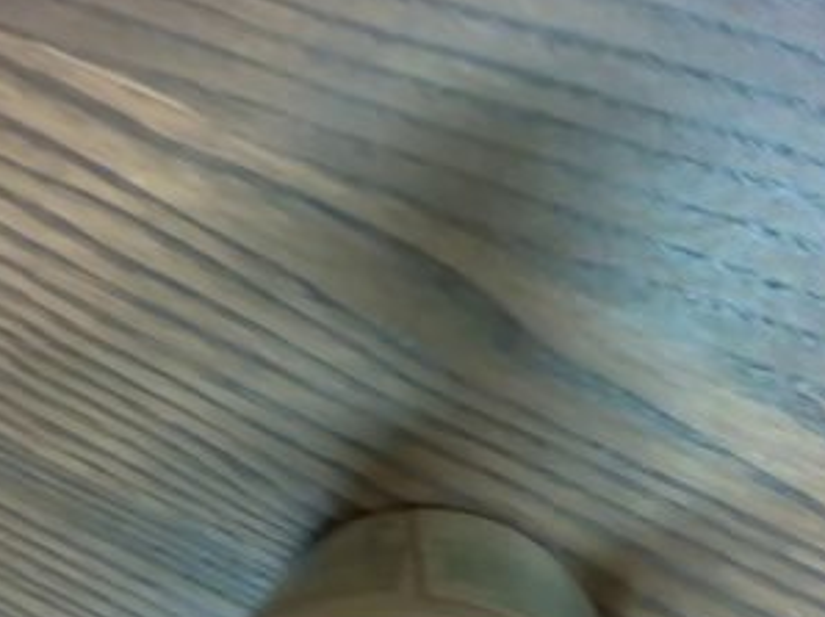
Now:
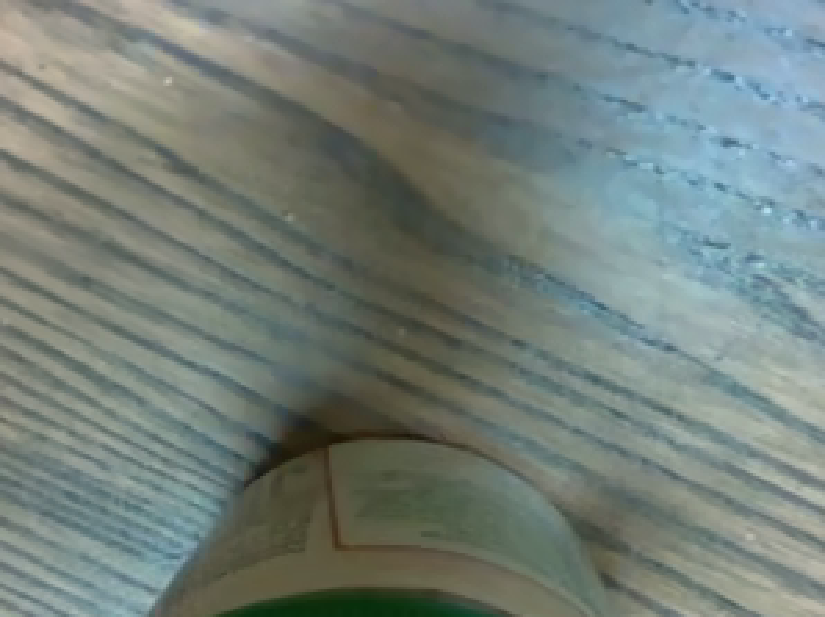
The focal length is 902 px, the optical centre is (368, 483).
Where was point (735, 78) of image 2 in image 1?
[780, 235]
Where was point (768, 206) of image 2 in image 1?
[809, 337]
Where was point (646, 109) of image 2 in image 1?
[706, 257]
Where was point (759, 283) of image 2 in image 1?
[802, 400]
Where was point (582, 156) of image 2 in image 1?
[653, 294]
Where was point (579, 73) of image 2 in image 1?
[651, 228]
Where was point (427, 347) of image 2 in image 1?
[518, 446]
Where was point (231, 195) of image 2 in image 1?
[359, 319]
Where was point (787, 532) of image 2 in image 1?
out of view
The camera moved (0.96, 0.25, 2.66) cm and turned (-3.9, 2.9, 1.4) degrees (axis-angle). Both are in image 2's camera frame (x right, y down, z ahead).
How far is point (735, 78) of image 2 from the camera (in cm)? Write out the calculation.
In image 1: (780, 235)
Lens distortion: small
Corrected for the turn = (780, 235) rotated by (3.9, -2.9, -1.4) degrees = (727, 164)
Parallax in y = 164 - 78 = 86 px
Pixels from centre = 164 - 483 = -319 px
Depth = (focal length × move down - pixels from centre × move ahead) / parallax = (902 × 0.25 - (-319) × 2.66) / 86 = (225.5 - (-848.54)) / 86 = 1074.04 / 86 = 12.5 cm
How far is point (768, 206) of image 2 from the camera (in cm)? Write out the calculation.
In image 1: (809, 337)
Lens distortion: small
Corrected for the turn = (809, 337) rotated by (3.9, -2.9, -1.4) degrees = (755, 267)
Parallax in y = 267 - 206 = 61 px
Pixels from centre = 267 - 483 = -216 px
Depth = (focal length × move down - pixels from centre × move ahead) / parallax = (902 × 0.25 - (-216) × 2.66) / 61 = (225.5 - (-574.56)) / 61 = 800.06 / 61 = 13.1 cm
